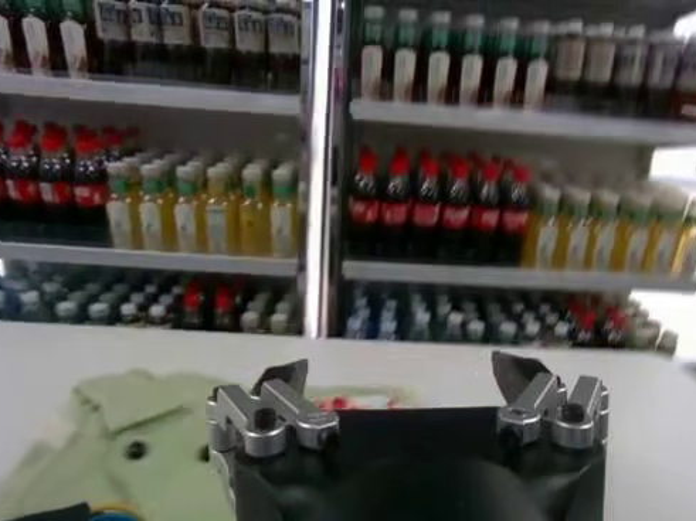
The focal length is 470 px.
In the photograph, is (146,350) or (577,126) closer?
(146,350)

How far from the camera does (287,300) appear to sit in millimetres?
1265

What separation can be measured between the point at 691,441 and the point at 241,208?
92.5 cm

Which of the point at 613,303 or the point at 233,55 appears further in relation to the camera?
the point at 613,303

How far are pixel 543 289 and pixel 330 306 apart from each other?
2.206ft

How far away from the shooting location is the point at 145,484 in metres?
0.322

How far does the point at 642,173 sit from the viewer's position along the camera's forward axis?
1346 mm

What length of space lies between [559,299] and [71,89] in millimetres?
1278

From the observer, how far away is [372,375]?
1.665ft

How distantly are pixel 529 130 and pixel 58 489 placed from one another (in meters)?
1.000

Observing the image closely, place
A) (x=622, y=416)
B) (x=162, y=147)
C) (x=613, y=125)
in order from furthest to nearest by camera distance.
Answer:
(x=162, y=147) → (x=613, y=125) → (x=622, y=416)

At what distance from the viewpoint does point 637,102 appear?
1.020m

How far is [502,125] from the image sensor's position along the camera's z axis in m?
1.003

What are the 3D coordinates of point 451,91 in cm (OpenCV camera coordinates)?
(23.5, -38.2, 104.8)

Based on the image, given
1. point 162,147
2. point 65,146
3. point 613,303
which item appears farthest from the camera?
point 162,147

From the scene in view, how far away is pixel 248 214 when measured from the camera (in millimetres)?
1093

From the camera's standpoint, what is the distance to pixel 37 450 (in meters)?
0.388

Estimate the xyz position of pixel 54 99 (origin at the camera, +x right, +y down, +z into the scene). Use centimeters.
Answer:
(-79.5, -43.7, 135.8)

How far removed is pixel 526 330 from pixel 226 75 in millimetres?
910

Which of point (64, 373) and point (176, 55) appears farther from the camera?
point (176, 55)

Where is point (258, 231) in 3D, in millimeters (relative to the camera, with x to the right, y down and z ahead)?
(-202, -66, 1103)

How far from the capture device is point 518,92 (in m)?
1.030

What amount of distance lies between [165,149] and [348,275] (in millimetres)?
674
